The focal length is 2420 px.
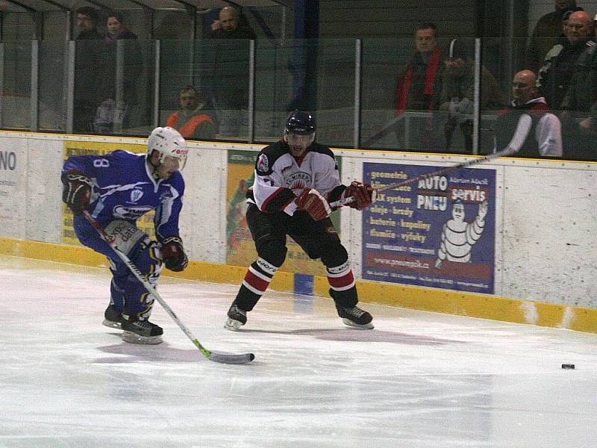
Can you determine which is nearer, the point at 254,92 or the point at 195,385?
the point at 195,385

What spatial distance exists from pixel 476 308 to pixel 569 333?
1.08 metres

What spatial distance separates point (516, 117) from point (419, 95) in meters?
1.05

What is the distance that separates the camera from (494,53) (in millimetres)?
14031

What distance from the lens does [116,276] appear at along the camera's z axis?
12.2 metres

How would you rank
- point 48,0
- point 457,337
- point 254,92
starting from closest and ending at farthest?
point 457,337 → point 254,92 → point 48,0

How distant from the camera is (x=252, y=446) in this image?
7961 mm

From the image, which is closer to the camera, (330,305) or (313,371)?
(313,371)

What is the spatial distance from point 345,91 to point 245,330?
9.40ft

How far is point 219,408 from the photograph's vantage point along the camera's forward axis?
9133 mm

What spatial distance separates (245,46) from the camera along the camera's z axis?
54.1 ft

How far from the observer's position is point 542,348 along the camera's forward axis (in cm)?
1207

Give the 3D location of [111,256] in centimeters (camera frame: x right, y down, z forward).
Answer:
(-93, 16, 1197)

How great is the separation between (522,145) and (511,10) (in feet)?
24.1

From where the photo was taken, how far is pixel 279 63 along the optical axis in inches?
635

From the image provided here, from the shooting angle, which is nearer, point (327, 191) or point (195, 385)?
point (195, 385)

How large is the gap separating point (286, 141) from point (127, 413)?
4152 millimetres

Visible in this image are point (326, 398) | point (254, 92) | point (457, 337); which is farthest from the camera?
point (254, 92)

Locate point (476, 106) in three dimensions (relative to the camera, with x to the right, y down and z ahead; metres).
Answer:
(1.04, -0.69, 14.18)

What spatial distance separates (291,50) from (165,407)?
710 cm

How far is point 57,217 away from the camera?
18.5 meters

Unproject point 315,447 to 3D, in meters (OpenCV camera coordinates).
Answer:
(0.06, 0.74, 7.96)

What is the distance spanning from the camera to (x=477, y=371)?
10.9m
